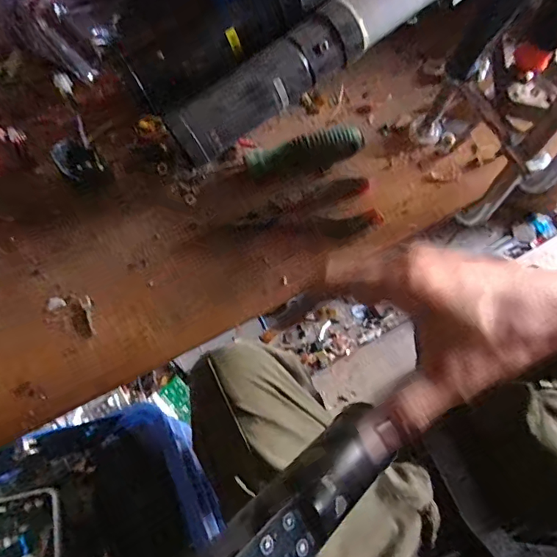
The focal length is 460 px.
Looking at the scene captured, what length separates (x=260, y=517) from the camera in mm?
267

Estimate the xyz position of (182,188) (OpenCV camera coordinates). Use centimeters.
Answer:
(-8.9, -8.4, 43.0)

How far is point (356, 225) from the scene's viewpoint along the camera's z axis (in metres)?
0.413

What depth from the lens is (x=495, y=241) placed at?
120.2cm

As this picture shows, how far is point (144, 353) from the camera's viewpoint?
0.384 meters

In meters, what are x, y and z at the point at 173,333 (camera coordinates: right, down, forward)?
(-0.089, 0.046, 0.389)

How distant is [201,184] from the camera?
43.0cm

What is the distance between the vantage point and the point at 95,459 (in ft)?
2.192

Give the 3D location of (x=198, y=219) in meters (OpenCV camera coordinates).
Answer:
(-0.073, -0.054, 0.419)

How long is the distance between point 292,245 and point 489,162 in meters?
0.203

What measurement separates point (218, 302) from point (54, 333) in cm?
14.0

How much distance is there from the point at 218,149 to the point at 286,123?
8.9 centimetres

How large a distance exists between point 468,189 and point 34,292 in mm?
401

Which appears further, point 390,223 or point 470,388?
point 390,223

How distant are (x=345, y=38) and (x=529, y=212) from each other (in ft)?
3.322

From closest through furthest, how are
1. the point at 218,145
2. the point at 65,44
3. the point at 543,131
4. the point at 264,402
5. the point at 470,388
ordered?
the point at 470,388
the point at 543,131
the point at 218,145
the point at 65,44
the point at 264,402

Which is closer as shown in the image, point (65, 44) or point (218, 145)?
point (218, 145)

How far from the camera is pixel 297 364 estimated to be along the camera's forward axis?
2.062ft

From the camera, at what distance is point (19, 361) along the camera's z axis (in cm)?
38.1

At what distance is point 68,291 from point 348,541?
14.19 inches

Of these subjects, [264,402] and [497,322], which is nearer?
[497,322]

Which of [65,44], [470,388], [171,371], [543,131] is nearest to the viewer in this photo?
[470,388]

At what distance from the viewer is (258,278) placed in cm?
40.1
